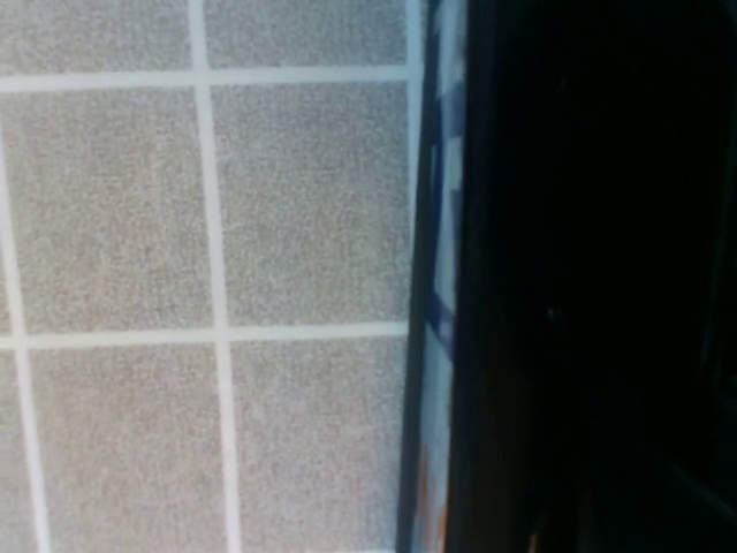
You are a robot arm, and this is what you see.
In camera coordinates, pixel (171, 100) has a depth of 129 mm.
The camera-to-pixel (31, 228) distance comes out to 133 mm.
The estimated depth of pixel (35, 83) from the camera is 128 mm.
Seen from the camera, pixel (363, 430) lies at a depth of 139 mm.
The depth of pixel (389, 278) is 134 mm.
